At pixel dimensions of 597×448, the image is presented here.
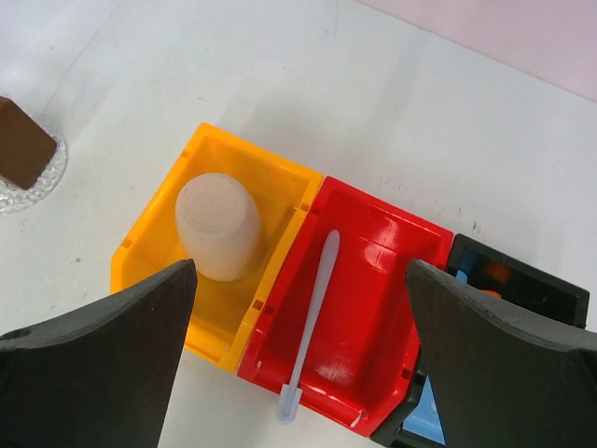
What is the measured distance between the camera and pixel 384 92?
17.48 inches

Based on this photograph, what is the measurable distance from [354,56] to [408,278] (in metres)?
0.389

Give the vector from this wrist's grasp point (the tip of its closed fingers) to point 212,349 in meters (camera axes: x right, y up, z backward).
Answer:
(-0.074, -0.085, -0.151)

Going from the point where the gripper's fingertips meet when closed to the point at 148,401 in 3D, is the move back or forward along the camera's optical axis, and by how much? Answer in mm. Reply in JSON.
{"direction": "back", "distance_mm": 45}

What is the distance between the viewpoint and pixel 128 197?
0.377 m

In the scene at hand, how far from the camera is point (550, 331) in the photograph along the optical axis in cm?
7.6

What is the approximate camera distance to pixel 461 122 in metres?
0.439

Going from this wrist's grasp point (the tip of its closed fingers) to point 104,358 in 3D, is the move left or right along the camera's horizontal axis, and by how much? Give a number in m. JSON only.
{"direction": "left", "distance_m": 0.043}

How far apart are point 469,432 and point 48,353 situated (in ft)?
0.327

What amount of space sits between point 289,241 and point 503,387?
0.226m

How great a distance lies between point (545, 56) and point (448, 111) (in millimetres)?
138

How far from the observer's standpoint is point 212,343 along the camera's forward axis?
0.298 m

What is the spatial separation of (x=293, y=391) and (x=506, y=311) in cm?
22.7

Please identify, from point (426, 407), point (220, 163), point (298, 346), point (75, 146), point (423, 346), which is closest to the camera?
point (423, 346)

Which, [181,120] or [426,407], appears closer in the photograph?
[426,407]

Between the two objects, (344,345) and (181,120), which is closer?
(344,345)

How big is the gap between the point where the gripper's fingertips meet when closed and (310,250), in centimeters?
21.1

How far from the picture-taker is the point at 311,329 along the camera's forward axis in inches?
12.26

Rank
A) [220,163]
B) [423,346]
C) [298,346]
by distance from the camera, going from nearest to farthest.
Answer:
[423,346] → [298,346] → [220,163]

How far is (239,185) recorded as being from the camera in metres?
0.277

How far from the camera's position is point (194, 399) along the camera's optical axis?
322 millimetres

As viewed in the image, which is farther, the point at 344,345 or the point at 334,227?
the point at 334,227

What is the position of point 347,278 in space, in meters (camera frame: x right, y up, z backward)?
(0.045, -0.052, -0.365)

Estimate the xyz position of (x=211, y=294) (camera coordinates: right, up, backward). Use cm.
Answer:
(-8.8, -6.6, -35.0)

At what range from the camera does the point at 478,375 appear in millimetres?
90

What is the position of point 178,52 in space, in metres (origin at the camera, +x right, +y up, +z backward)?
(-0.151, 0.211, -0.440)

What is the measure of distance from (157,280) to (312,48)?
42.2 cm
